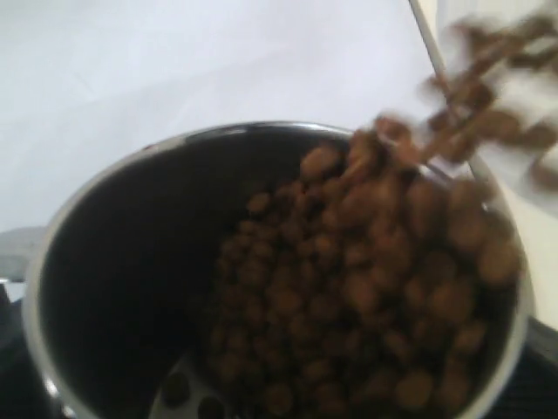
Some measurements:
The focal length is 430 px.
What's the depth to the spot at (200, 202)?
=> 0.116 m.
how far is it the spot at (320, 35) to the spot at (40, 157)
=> 0.216 m.
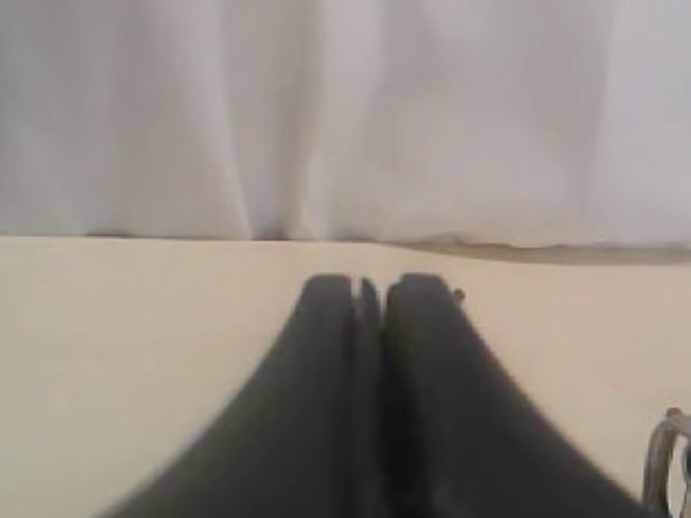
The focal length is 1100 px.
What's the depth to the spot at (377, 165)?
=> 0.691 m.
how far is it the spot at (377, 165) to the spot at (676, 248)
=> 0.208 m.
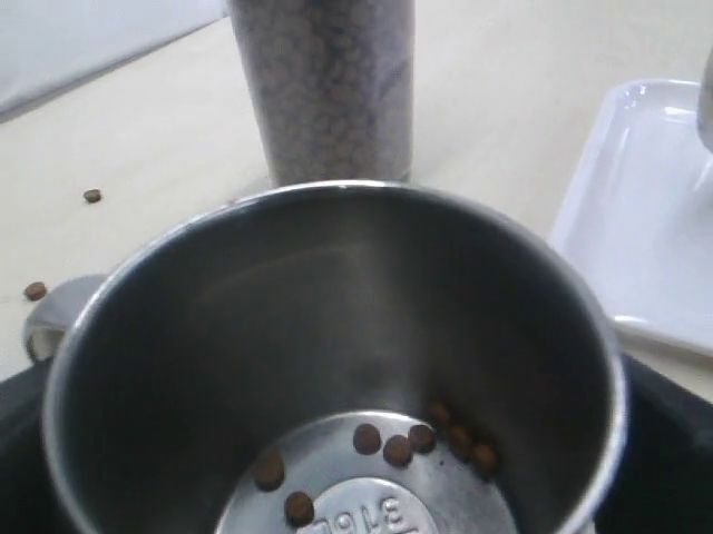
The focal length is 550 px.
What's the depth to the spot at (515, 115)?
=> 0.312 m.
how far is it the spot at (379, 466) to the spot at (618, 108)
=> 0.246 m.
